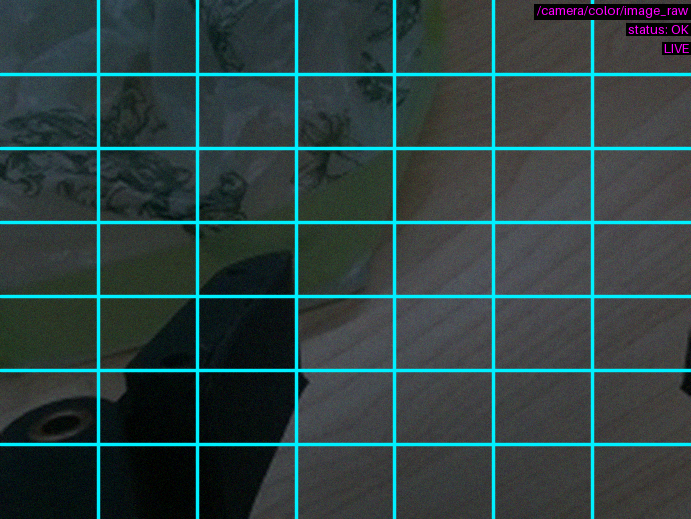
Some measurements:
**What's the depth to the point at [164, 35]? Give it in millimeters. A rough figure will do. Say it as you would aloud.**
one hundred seventy-one millimetres

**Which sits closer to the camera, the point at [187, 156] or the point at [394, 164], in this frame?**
the point at [187, 156]

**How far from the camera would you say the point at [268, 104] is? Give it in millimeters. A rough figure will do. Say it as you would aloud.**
one hundred sixty-three millimetres

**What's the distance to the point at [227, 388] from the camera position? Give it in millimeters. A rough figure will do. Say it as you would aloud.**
seventy-nine millimetres

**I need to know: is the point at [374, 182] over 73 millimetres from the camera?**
yes

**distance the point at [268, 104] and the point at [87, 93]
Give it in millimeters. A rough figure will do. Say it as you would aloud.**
seventy-two millimetres

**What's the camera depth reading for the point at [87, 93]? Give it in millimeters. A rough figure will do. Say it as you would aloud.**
two hundred four millimetres

